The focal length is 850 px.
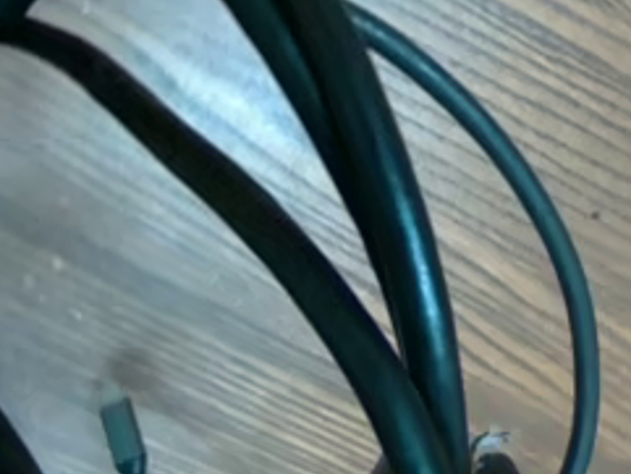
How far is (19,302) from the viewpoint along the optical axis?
31.4 centimetres

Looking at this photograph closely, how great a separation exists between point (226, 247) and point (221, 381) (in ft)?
0.168

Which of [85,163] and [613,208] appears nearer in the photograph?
[85,163]

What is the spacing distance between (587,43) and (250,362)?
0.637ft

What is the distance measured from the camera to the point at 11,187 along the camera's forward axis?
12.08 inches

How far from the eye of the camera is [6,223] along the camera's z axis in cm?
30.8

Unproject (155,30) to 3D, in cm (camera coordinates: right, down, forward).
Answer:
(-5.5, -7.3, 31.0)

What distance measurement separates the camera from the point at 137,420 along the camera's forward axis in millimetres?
330

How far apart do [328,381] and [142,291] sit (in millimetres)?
80

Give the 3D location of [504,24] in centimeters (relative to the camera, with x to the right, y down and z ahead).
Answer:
(7.8, -8.8, 34.3)

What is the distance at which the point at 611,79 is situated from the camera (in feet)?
1.180

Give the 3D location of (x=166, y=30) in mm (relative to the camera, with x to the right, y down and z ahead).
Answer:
(-51, -73, 310)

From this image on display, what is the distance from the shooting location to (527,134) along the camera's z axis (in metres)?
0.353

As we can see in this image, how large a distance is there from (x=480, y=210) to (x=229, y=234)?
0.104 meters

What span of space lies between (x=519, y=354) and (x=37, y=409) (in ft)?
0.627

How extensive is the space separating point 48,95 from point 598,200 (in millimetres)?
226

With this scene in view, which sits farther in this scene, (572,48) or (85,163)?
(572,48)

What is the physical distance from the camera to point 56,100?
1.002 ft

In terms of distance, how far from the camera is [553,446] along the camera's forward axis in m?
0.380

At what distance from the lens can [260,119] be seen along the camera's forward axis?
1.062 ft
